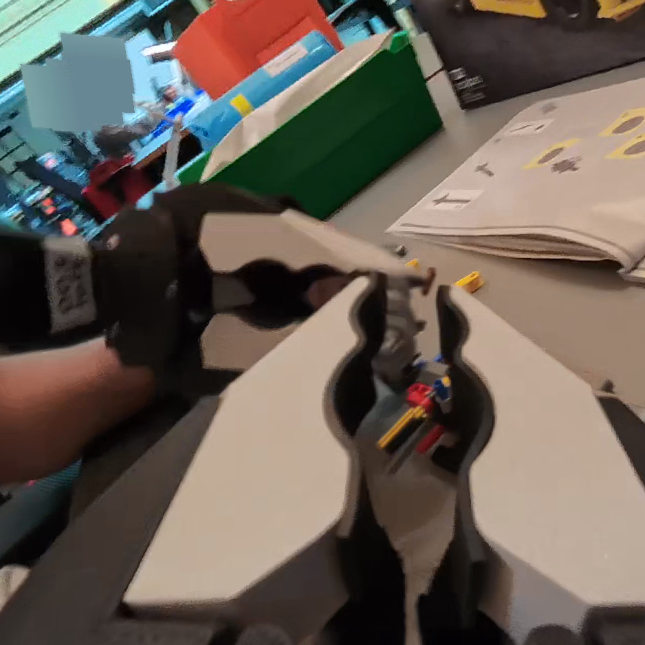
1. 710 millimeters: is the point at (503, 221) farther than that from the camera? Return a boolean.
False
2. 200 millimeters: is the point at (585, 439) farther than that from the camera? Return a boolean.
False
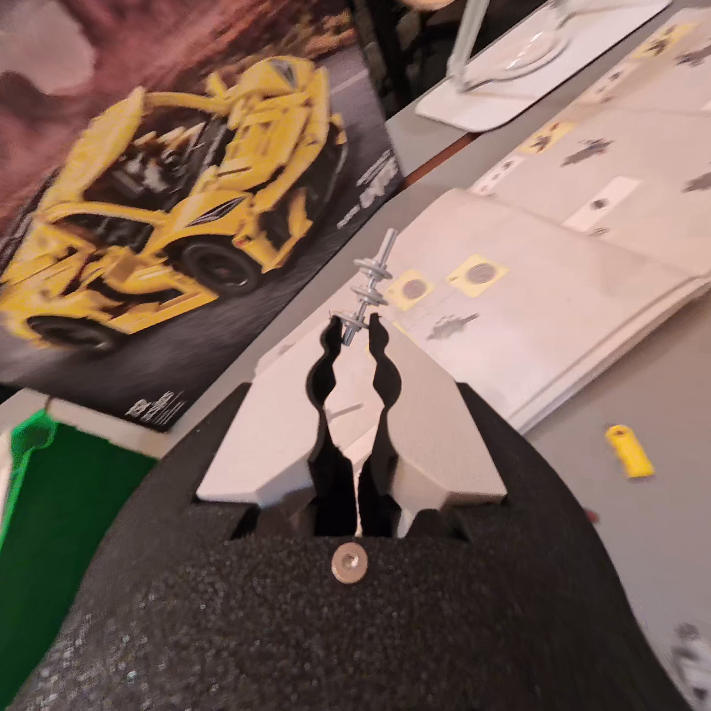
3. 850 millimeters: is the point at (401, 128) farther than that from the camera? Return a boolean.
False
4. 200 millimeters: is the point at (266, 294) farther than that from the camera? Return a boolean.
True
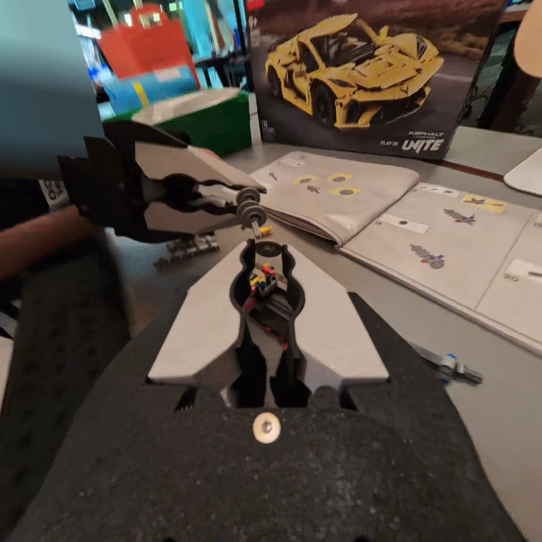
5. 90 millimeters: is the point at (204, 397) farther than that from the camera? Return a boolean.
False
6. 71 millimeters: is the point at (106, 541) farther than that from the camera? Return a boolean.
False
